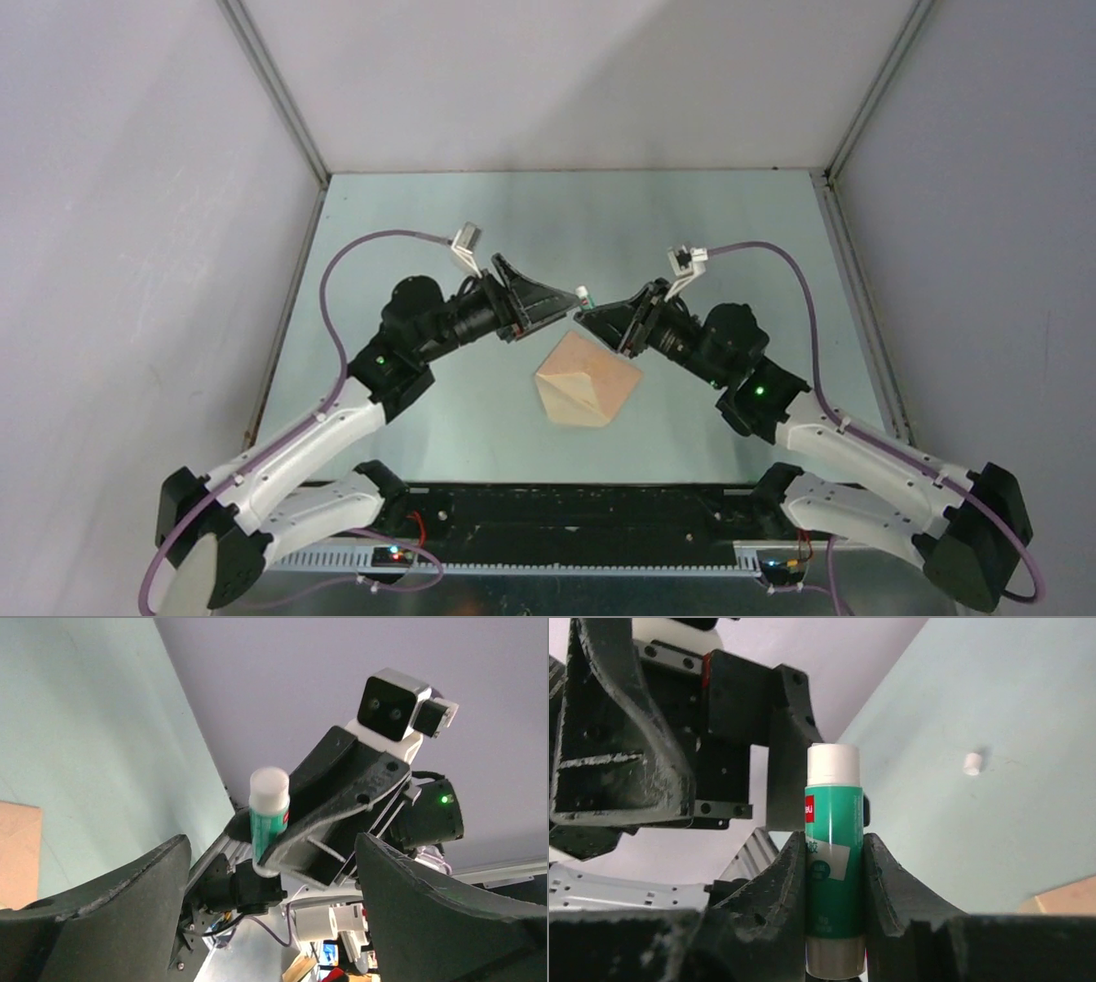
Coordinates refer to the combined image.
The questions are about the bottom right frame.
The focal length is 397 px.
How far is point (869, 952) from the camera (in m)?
0.118
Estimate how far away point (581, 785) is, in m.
0.160
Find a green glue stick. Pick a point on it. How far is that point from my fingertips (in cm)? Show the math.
Where the fingertips would meet: at (836, 841), depth ≈ 14.9 cm
Green glue stick: at (833, 840), depth ≈ 12.1 cm
Ahead = object depth - fingertip depth = 12.1 - 14.9 = -2.8 cm
Right of the fingertips ≈ -0.1 cm
Down from the fingertips ≈ -0.4 cm
Straight-line distance = √(ahead² + right² + down²) = √((-2.8)² + (-0.1)² + (-0.4)²) = 2.8 cm
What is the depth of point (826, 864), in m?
0.120
